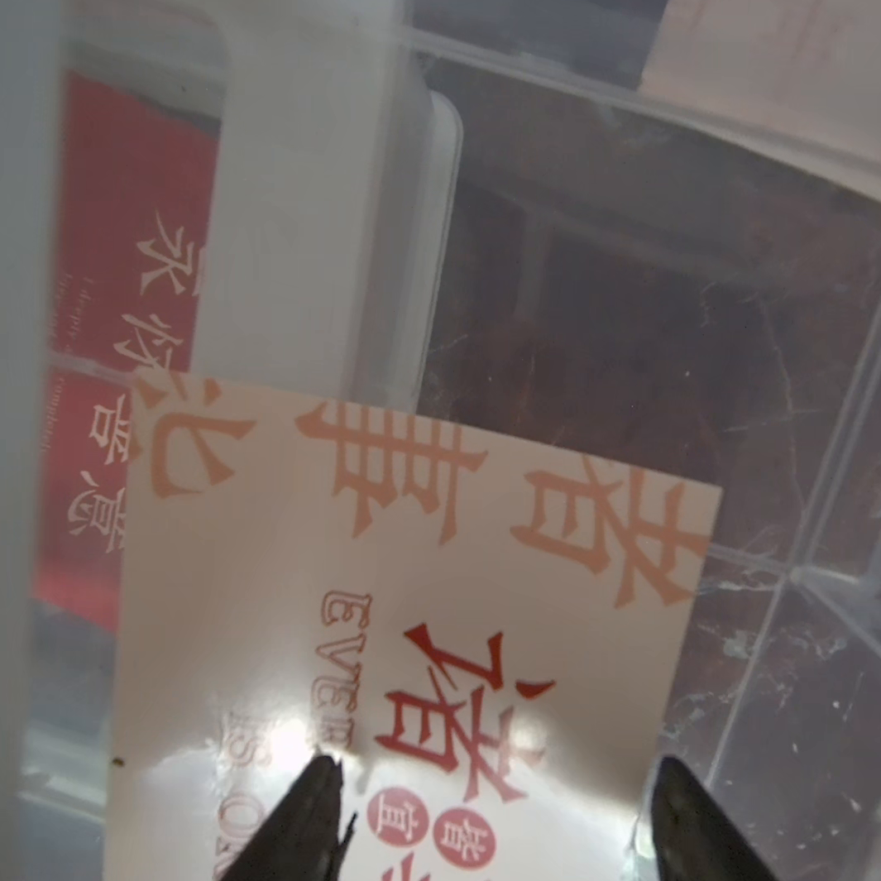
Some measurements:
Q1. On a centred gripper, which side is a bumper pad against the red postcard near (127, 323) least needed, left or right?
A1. Right.

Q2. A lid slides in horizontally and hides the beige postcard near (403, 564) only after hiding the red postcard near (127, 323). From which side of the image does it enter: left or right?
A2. Left.

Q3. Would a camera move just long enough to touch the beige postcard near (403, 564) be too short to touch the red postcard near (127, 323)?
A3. Yes.

